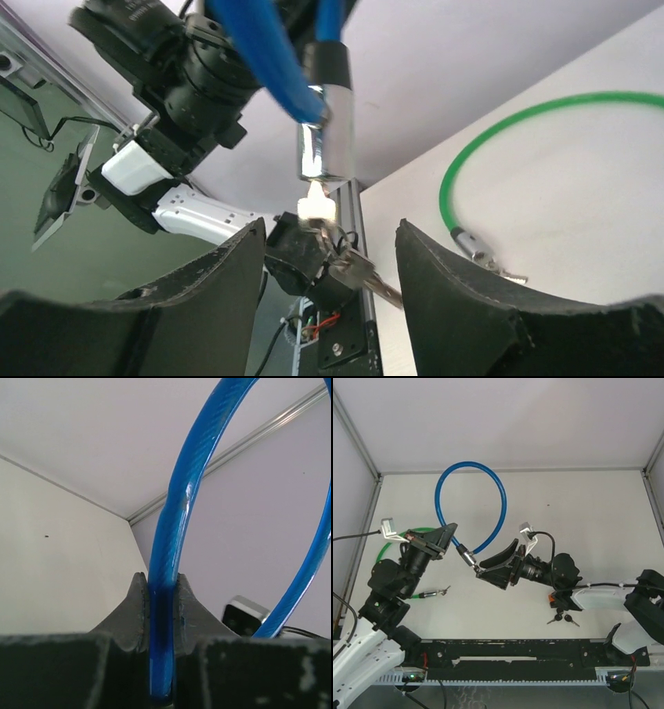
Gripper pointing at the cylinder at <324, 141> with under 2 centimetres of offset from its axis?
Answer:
no
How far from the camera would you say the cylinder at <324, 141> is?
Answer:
13.6 centimetres
